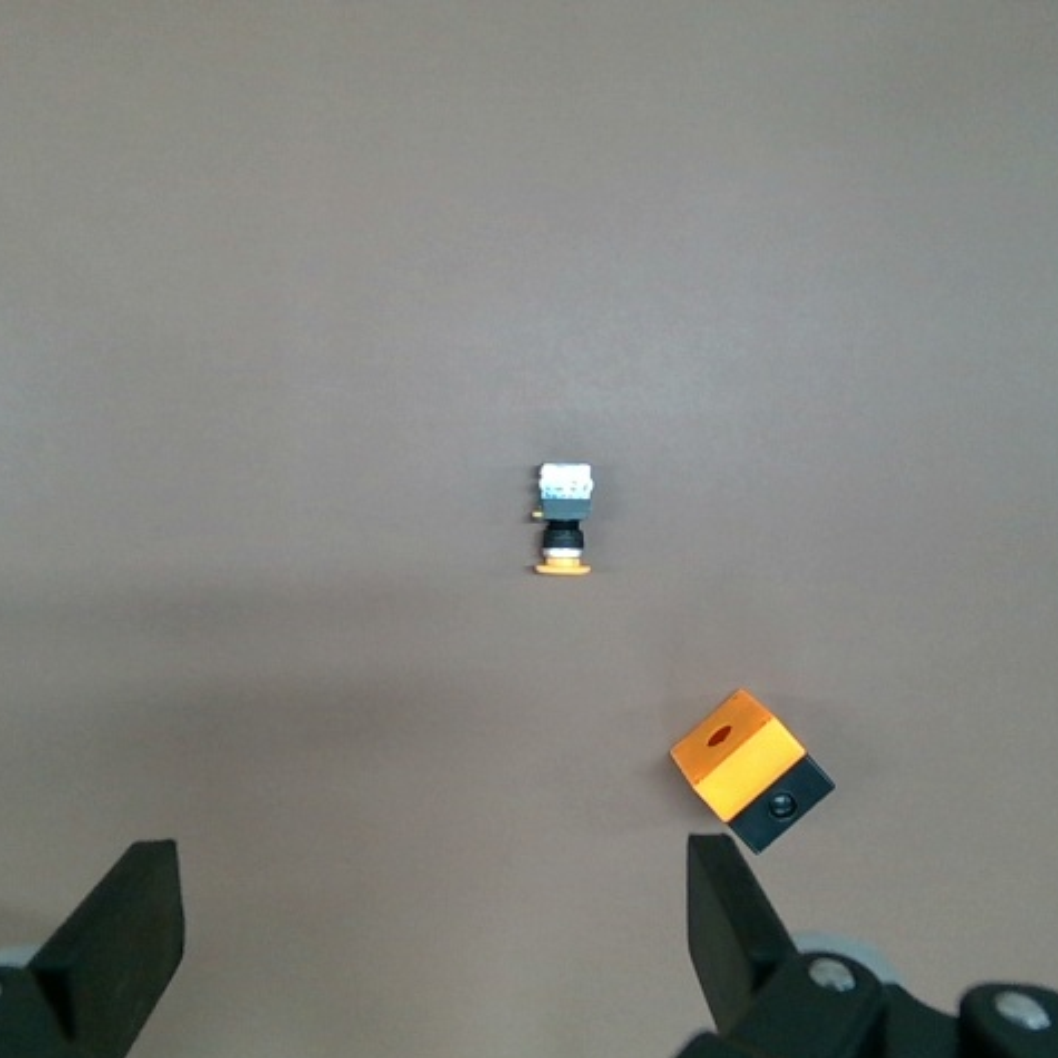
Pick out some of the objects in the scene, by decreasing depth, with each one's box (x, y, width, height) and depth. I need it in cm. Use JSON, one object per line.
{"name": "small toy figure", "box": [535, 461, 60, 116], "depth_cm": 59.6}
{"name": "orange and black block", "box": [670, 690, 163, 163], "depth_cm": 56.3}

